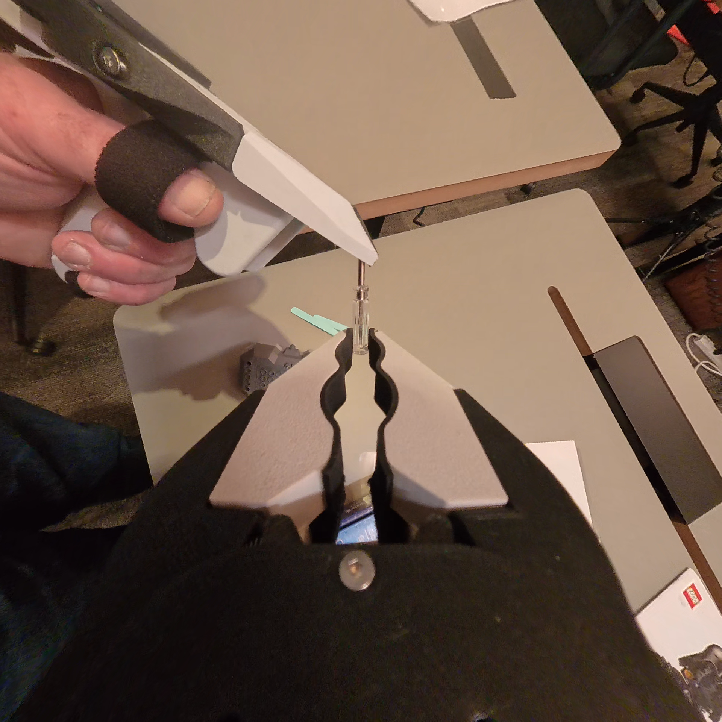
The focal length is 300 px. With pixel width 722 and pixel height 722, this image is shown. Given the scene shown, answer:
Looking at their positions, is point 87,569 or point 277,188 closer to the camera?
point 277,188

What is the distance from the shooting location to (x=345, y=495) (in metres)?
0.349

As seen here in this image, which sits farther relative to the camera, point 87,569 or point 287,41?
point 287,41

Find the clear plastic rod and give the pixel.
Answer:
(360,339)

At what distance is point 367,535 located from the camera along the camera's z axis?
0.293m

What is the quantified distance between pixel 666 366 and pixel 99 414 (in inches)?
56.97

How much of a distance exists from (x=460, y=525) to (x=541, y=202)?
612 mm

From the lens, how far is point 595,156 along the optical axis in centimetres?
45.7

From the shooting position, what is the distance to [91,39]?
86 millimetres

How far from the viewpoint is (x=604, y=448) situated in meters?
0.418

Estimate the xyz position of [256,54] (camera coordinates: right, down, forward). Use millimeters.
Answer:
(-136, -398, 393)

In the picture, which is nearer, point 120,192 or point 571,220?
point 120,192

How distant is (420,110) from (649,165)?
2.185 meters

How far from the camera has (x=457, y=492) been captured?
6.6cm

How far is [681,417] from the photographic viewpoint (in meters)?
0.451

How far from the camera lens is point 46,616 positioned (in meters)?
0.278

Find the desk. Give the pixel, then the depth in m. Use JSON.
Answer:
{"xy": [488, 312], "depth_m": 0.443}

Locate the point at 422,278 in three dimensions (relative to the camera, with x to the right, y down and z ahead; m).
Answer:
(0.089, -0.120, 0.440)

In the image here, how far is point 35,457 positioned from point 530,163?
74.7 cm
